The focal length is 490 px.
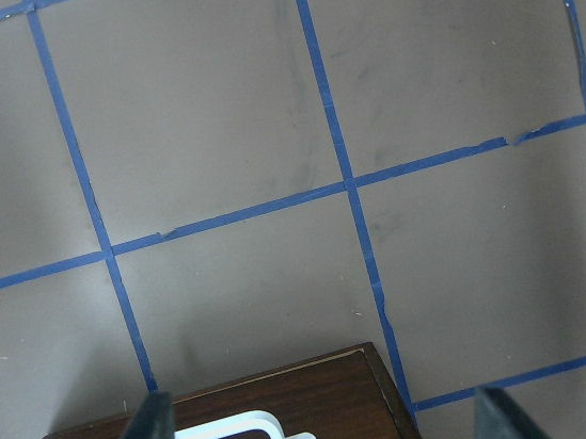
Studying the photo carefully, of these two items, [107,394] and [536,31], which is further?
[107,394]

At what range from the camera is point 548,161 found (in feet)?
1.563

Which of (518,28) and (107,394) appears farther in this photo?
(107,394)

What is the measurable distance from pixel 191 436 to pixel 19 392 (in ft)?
0.899

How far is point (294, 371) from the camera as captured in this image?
0.479m

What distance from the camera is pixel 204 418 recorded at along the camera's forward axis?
0.441 meters

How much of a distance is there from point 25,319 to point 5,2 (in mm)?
303

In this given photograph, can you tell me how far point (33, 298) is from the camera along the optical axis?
19.15 inches

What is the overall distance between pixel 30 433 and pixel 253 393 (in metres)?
0.247

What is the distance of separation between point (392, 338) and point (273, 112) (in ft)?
0.828

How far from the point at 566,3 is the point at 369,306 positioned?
1.115 feet

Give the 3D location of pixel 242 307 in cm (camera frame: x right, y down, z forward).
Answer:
(-5.0, 8.8, 49.1)

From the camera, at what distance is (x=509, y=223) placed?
484 mm

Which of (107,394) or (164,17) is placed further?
(107,394)

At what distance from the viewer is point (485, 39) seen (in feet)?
1.509

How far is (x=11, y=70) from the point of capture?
45.7 centimetres

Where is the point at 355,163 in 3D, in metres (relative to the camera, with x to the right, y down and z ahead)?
(0.060, -0.054, 0.473)

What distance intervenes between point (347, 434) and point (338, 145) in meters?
0.254

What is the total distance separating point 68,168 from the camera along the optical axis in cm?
47.0

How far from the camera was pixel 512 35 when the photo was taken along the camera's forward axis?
0.460m

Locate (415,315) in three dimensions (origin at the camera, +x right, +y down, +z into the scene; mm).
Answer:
(122, 96, 495)
